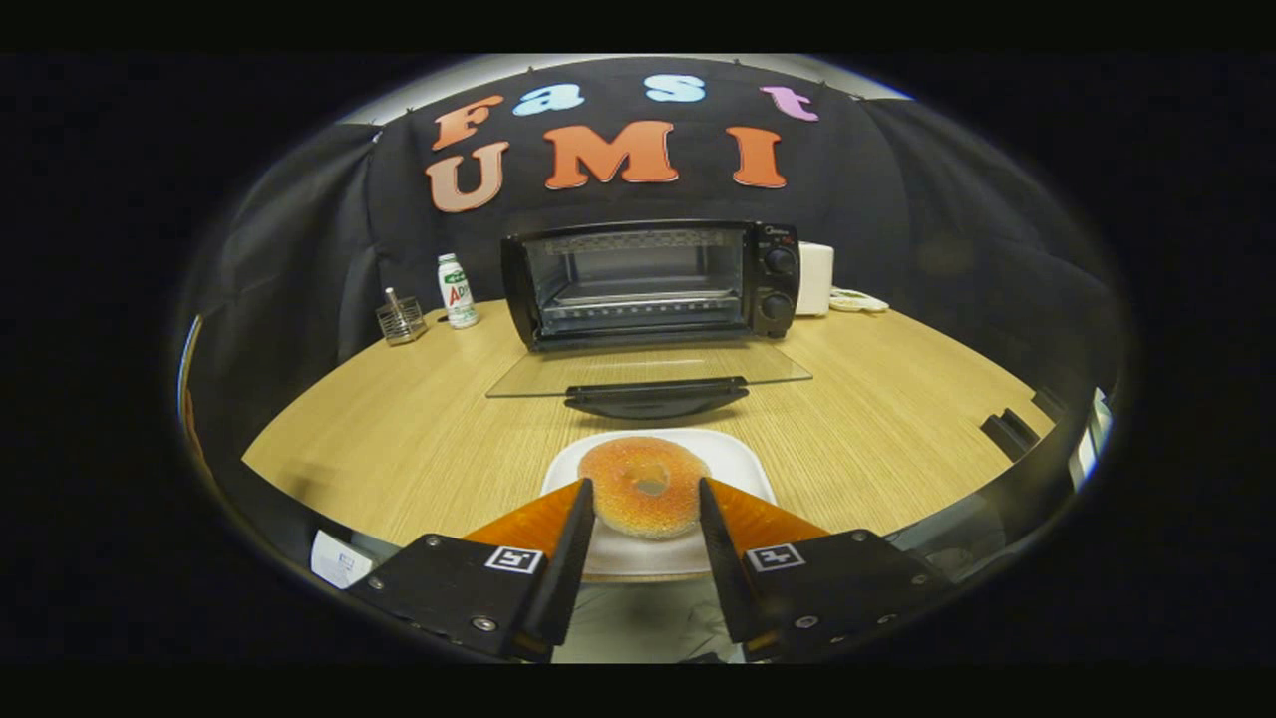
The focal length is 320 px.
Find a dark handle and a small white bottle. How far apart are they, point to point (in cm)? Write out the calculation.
Dark handle: pixel (655, 396), depth ≈ 26.3 cm
Small white bottle: pixel (456, 291), depth ≈ 56.0 cm
Offset across the image ≈ 44.9 cm
Depth offset = 56.0 - 26.3 = 29.7 cm
Distance = sqrt(offset across the image^2 + depth offset^2) = sqrt(44.9^2 + 29.7^2) = 53.8 cm
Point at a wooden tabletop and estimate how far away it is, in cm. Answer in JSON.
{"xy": [399, 429], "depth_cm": 26.7}
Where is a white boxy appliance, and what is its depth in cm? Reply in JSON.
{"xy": [813, 279], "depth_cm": 47.9}
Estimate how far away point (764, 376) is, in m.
0.34
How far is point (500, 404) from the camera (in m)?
0.32
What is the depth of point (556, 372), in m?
0.39
